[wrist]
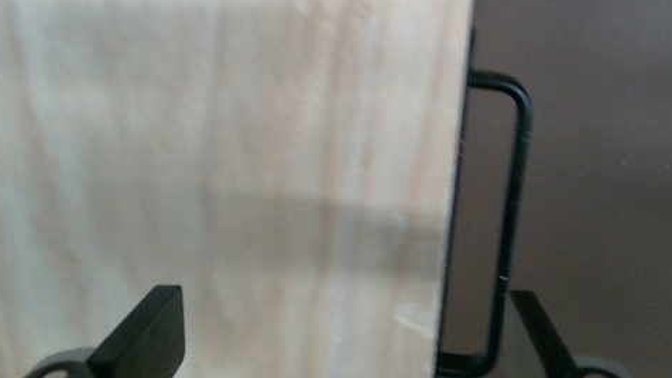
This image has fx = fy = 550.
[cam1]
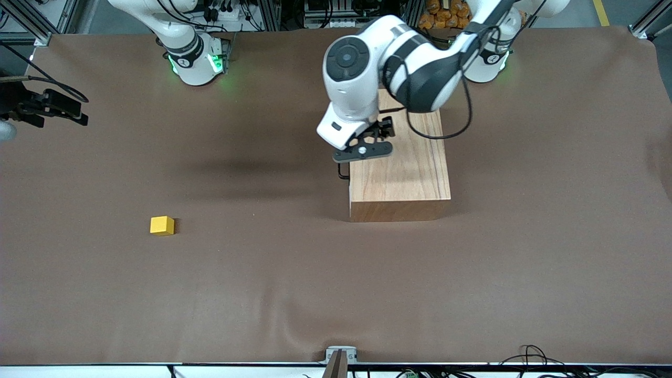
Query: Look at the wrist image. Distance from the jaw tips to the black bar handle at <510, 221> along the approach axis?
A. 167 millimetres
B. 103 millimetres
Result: B. 103 millimetres
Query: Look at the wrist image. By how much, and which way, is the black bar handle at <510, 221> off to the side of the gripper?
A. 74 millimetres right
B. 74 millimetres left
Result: A. 74 millimetres right
